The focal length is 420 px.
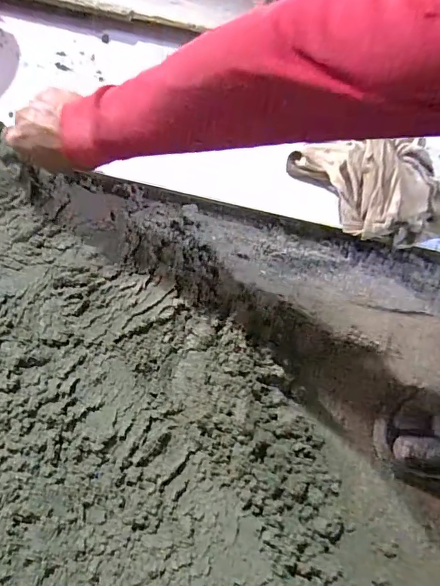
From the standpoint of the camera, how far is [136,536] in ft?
1.247

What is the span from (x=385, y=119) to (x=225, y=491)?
33.7 centimetres

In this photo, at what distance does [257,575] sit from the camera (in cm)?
38.1

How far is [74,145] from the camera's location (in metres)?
0.418

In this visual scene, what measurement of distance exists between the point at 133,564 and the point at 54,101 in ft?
1.576

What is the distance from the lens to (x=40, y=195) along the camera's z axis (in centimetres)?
53.2

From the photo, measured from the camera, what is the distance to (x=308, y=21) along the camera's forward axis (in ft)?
0.952

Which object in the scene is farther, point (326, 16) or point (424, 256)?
point (424, 256)

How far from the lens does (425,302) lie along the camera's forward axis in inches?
23.02

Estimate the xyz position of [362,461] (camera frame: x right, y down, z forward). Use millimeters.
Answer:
(150, 189, 483)

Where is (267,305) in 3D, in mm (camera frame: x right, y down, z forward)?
(51, 19, 526)

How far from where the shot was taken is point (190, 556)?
1.232 ft

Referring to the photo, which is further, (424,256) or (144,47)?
(144,47)

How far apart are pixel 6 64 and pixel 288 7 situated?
1.675 feet

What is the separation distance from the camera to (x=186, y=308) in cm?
49.4

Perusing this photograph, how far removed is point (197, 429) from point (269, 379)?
108 mm

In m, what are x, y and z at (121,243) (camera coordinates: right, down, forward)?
(-0.130, -0.061, 0.523)

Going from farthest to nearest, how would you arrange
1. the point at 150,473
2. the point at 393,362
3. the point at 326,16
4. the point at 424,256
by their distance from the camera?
the point at 424,256 → the point at 393,362 → the point at 150,473 → the point at 326,16

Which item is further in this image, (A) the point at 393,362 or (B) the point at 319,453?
(A) the point at 393,362

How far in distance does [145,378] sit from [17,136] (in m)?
0.304

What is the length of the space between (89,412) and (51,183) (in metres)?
0.313

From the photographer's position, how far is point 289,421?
45.4 centimetres

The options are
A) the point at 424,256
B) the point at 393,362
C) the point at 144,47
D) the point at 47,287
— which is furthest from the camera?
the point at 144,47
